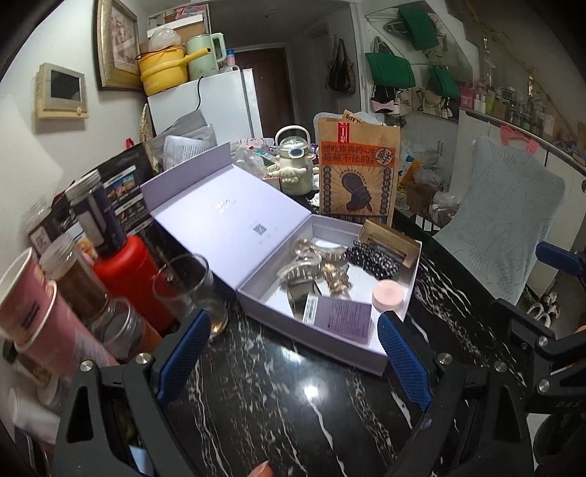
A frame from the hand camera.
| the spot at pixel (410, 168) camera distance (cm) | 180.4 |
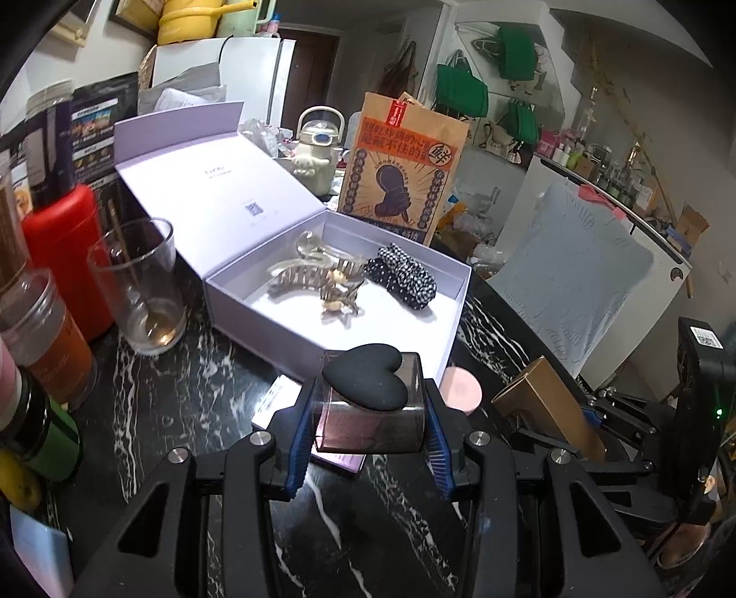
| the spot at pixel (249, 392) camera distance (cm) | 22.1 |
